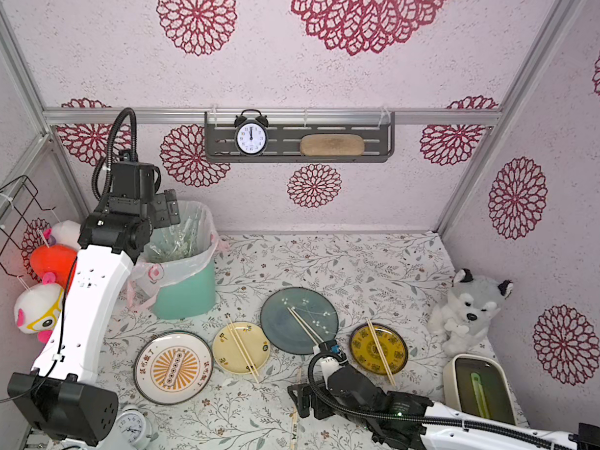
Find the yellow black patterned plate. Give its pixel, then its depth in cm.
(363, 350), 96.3 cm
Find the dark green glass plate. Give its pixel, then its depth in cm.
(281, 329), 99.5 cm
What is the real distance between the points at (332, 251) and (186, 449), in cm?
72.4
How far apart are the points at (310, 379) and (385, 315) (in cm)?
48.3
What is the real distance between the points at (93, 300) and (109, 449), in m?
0.254
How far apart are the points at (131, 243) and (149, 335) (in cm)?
53.9
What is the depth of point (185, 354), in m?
0.955
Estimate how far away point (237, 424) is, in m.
0.850
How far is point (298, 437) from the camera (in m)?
0.825
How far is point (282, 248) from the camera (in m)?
1.202
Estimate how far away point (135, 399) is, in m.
0.883
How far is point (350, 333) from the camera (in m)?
0.992
